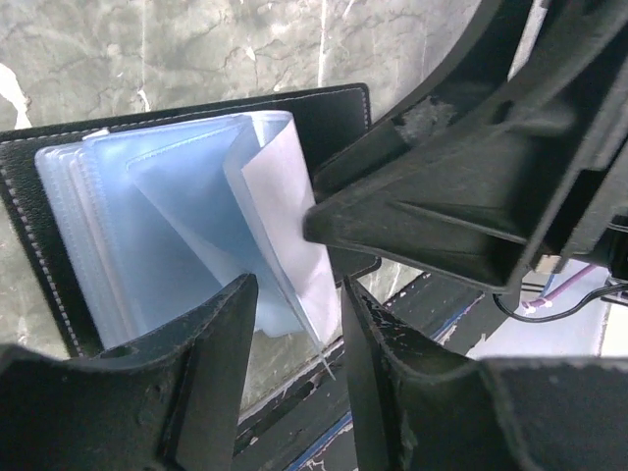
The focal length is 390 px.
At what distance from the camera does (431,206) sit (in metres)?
0.14

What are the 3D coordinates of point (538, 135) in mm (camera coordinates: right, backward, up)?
(71, -120, 32)

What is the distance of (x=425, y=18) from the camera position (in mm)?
213

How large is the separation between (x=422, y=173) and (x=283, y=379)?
0.465 feet

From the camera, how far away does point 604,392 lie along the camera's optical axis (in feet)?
0.11

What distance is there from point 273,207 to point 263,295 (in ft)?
0.16

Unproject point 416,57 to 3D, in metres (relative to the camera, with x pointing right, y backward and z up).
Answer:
(0.059, -0.217, 0.102)

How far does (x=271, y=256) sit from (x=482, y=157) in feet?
0.27

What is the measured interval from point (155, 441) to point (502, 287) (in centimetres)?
12.4

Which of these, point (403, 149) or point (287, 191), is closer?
point (287, 191)

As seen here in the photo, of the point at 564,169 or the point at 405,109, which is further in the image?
the point at 405,109

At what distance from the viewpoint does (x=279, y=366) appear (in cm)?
21.1

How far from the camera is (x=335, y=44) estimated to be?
0.18 metres

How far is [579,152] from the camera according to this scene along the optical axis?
110mm

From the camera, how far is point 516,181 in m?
0.13

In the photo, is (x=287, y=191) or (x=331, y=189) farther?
(x=331, y=189)

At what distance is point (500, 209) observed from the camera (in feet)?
0.45
